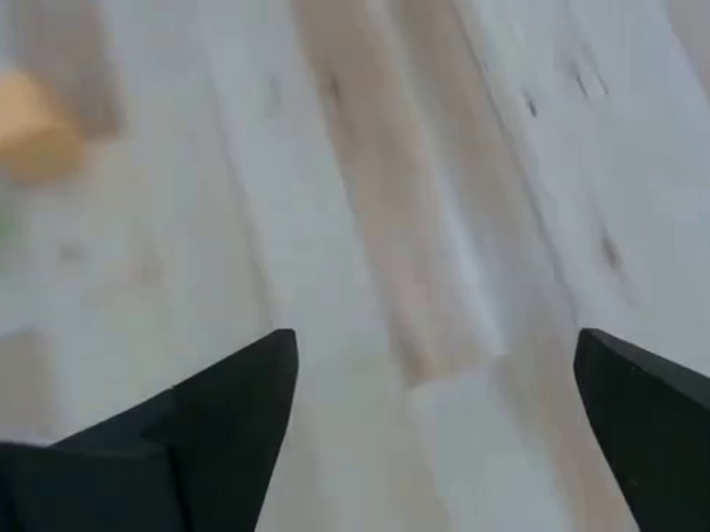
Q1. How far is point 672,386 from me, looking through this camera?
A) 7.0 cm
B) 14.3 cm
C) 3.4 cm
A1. A)

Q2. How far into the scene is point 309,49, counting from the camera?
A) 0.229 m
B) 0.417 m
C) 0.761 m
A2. A)

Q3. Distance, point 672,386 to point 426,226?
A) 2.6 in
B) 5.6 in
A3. B)

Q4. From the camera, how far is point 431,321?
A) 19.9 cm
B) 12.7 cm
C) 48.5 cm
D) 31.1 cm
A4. A)

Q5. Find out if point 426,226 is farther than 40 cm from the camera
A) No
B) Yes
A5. A)

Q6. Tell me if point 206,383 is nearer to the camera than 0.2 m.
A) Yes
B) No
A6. A)

